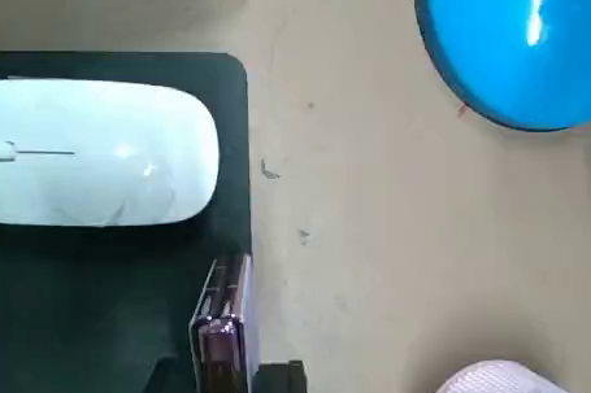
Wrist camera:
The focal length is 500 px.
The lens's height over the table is 23.2 cm.
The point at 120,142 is 2.4 cm above the table.
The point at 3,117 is 2.3 cm above the table.
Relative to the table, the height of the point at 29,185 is 2.4 cm.
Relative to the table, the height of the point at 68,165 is 2.5 cm.
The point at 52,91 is 2.4 cm above the table.
